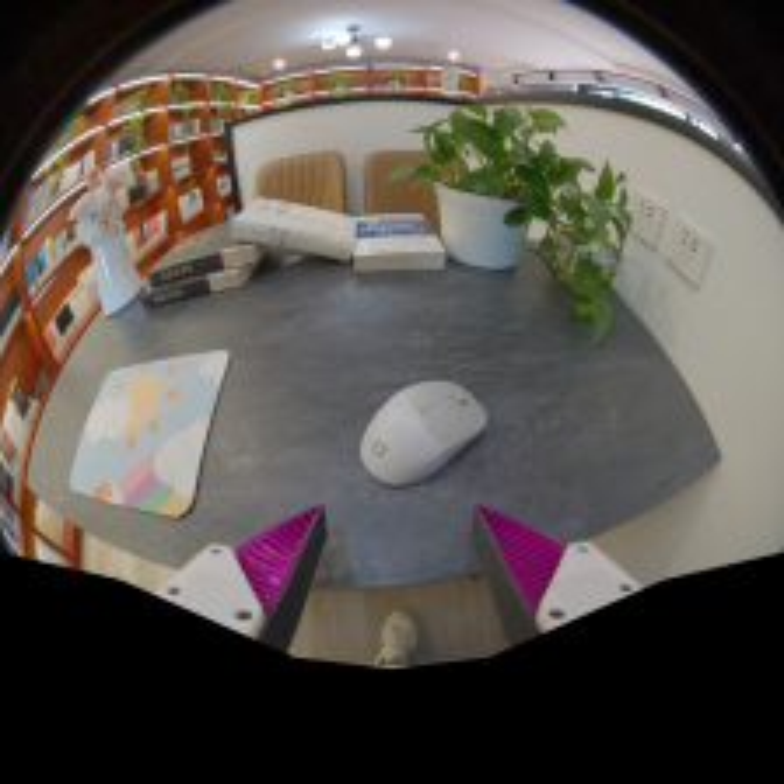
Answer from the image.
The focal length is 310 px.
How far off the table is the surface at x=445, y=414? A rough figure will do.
The surface at x=445, y=414 is 3 cm above the table.

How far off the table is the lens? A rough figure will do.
The camera is 22 cm above the table.

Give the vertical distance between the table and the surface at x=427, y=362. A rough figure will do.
Measured up from the table, the surface at x=427, y=362 is at 0 cm.

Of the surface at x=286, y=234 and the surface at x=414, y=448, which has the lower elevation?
The one that's lower is the surface at x=414, y=448.

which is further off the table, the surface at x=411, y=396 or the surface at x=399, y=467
The one that's higher is the surface at x=411, y=396.

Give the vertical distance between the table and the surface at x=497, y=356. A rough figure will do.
The surface at x=497, y=356 is 0 cm above the table.

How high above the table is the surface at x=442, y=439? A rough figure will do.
The surface at x=442, y=439 is 3 cm above the table.

